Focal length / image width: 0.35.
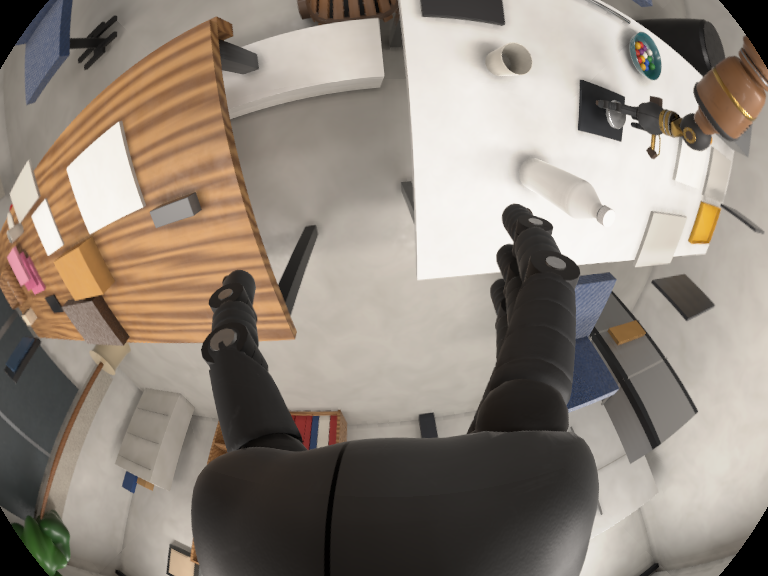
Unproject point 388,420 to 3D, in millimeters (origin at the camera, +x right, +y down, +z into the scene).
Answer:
(52, 1518, 2796)

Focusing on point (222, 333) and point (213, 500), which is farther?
point (222, 333)

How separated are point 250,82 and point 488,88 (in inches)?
29.20

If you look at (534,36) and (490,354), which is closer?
(534,36)

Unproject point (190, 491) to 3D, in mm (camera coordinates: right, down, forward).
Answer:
(-2374, 2497, 1958)

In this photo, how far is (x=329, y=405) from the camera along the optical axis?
2.525m

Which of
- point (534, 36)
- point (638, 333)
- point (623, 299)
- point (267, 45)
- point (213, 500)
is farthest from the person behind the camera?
point (623, 299)

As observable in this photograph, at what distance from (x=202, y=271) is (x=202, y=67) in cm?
54.5

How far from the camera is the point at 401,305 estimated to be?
1738mm

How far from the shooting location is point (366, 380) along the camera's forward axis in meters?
2.252

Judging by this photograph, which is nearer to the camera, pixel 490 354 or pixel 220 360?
pixel 220 360

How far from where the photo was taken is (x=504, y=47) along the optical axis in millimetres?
334

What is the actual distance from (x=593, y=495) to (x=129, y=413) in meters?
4.566

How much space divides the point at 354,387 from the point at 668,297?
2348 millimetres

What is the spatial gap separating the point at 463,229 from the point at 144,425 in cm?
394.5

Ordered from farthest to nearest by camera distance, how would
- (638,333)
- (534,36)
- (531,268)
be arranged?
1. (638,333)
2. (534,36)
3. (531,268)

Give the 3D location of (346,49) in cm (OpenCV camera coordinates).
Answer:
(-11.8, -74.9, 59.4)

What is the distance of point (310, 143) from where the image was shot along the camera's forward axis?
3.622ft

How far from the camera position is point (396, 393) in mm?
2417

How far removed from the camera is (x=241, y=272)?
12.8cm

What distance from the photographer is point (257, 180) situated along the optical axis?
1.186 meters

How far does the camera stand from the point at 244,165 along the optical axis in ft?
3.703

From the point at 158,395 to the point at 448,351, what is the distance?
3631 millimetres
